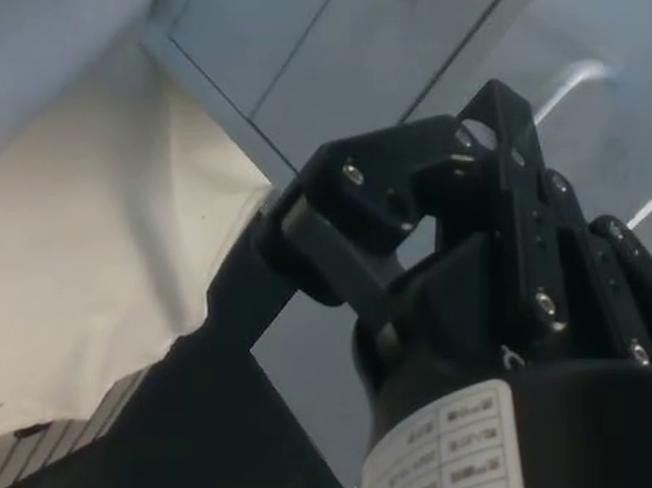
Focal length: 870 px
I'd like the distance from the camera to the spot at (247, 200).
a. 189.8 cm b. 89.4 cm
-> b. 89.4 cm
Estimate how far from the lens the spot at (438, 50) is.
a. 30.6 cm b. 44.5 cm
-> b. 44.5 cm
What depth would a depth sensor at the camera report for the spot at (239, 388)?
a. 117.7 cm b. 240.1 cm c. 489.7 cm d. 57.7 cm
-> a. 117.7 cm
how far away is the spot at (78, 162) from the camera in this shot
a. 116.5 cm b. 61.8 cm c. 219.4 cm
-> b. 61.8 cm
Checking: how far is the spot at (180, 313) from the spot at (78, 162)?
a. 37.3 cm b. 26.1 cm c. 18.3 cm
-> a. 37.3 cm
